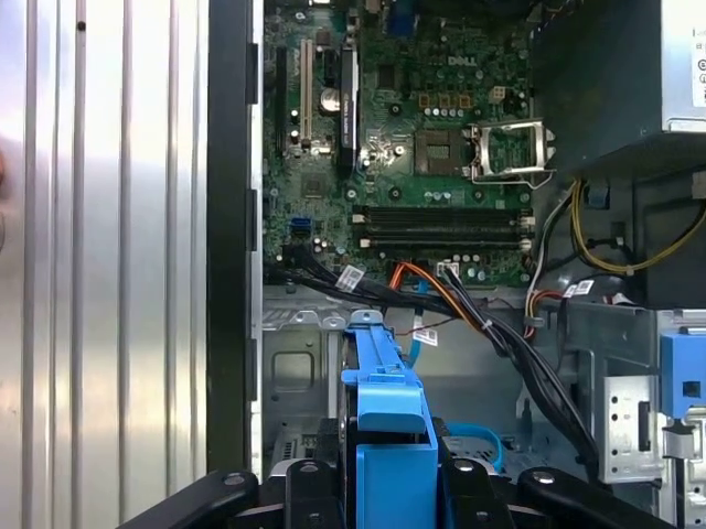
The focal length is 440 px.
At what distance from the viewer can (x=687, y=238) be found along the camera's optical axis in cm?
34.5

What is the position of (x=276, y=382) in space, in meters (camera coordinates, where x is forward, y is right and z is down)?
(0.387, -0.066, 0.099)

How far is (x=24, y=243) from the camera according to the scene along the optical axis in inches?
14.66

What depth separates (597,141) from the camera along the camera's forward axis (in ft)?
1.032

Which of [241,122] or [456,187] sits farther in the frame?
[456,187]

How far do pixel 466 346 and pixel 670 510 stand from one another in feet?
0.616

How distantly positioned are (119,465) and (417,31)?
1.520ft

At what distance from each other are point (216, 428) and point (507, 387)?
0.290 meters

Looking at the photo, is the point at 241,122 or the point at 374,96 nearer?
the point at 241,122

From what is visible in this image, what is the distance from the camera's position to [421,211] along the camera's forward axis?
0.380m

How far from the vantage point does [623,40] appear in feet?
0.943

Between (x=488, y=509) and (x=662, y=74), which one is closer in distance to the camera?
(x=488, y=509)

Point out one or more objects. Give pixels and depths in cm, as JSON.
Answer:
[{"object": "metal bay floor", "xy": [292, 369], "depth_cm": 38.9}, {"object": "blue bracket", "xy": [386, 386], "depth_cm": 12.9}]

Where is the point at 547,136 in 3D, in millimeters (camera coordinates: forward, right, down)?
(369, 167, -115)

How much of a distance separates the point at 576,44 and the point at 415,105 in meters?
0.133

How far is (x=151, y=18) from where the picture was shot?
1.272ft

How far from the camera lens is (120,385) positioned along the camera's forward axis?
376 mm

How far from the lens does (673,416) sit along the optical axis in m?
0.241
